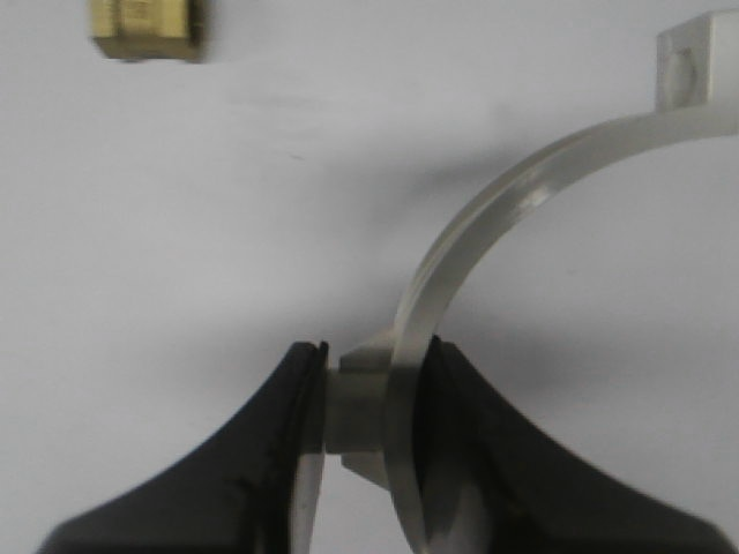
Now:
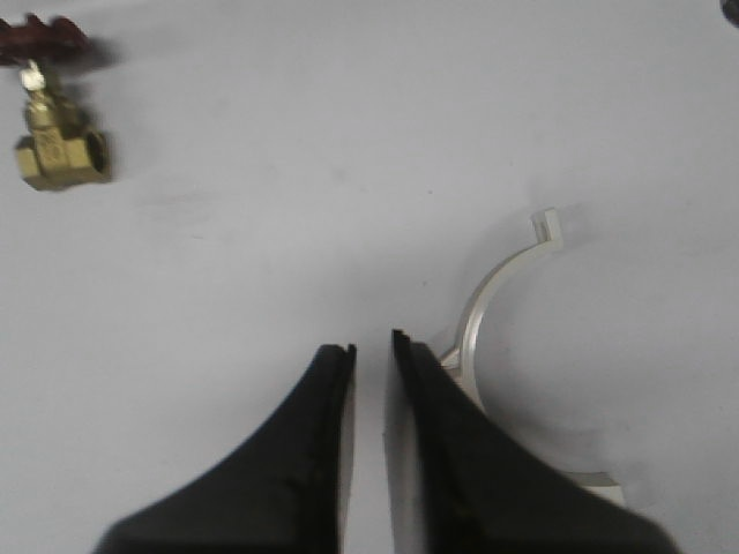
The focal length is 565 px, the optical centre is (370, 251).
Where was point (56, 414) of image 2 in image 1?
[97, 342]
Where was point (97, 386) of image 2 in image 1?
[152, 318]
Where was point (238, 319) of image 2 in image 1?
[335, 270]
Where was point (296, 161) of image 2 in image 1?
[445, 80]
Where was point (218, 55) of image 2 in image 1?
out of view
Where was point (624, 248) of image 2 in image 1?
out of view
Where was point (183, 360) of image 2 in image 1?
[260, 308]
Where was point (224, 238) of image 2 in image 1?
[335, 165]
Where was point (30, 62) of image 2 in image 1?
out of view
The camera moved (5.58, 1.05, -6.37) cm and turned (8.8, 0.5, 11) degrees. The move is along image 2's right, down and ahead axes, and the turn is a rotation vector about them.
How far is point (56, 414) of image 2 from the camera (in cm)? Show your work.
Match in image 1: (97, 342)
Lens distortion: small
Without the rotation = (97, 342) rotated by (-8.8, -0.5, -11) degrees = (110, 489)
Parallax in y = 489 - 414 = 75 px
Pixels from centre = 489 - 251 = 238 px
Depth = (focal length * move down - pixels from centre * move ahead) / parallax = (565 * 1.05 - 238 * (-6.37)) / 75 = (593.25 - (-1516.06)) / 75 = 2109.31 / 75 = 28.1 cm
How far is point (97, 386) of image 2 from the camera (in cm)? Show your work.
Match in image 1: (152, 318)
Lens distortion: small
Without the rotation = (152, 318) rotated by (-8.8, -0.5, -11) degrees = (164, 451)
Parallax in x = 164 - 97 = 67 px
Pixels from centre = 164 - 370 = -206 px
Depth = (focal length * move right - pixels from centre * move ahead) / parallax = (565 * 5.58 - (-206) * (-6.37)) / 67 = (3152.7 - 1312.22) / 67 = 1840.48 / 67 = 27.5 cm
